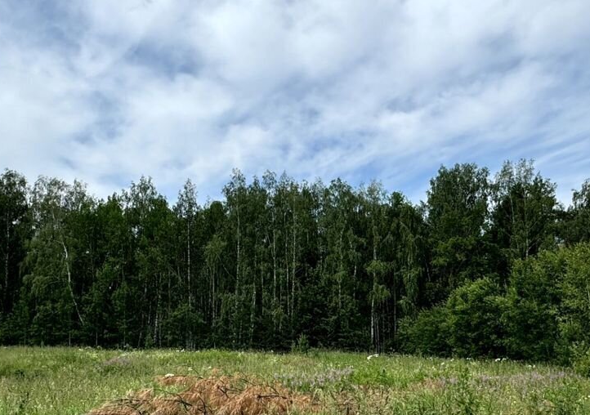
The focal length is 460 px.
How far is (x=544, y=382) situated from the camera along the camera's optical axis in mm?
10681

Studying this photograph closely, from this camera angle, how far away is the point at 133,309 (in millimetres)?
36870

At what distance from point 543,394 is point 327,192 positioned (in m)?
33.8

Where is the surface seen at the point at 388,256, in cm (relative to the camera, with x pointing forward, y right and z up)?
(3709, 780, -413)

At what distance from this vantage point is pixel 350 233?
117 ft

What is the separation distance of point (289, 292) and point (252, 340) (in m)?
5.01

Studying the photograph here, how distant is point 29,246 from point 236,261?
15757 millimetres

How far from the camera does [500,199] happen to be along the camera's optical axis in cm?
3963

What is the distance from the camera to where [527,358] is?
2576cm

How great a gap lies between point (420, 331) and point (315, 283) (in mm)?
9244

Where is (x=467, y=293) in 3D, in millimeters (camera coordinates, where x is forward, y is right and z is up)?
(28322, 11062, -5574)

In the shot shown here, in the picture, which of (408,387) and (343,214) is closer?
(408,387)

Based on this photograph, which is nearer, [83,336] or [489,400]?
[489,400]

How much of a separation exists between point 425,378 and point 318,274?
26484 millimetres

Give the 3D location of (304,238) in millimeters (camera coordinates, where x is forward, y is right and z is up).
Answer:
(38329, 884, -2780)

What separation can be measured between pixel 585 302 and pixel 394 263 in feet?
48.3

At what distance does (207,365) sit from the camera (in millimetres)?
14539

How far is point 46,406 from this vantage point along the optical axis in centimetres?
566

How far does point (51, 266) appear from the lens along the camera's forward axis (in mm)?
35030

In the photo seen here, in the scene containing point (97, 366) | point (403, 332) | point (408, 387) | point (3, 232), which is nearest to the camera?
point (408, 387)

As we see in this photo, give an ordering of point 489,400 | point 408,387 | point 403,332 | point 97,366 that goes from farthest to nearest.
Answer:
1. point 403,332
2. point 97,366
3. point 408,387
4. point 489,400

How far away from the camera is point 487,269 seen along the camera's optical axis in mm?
35943

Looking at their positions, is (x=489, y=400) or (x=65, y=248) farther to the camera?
(x=65, y=248)
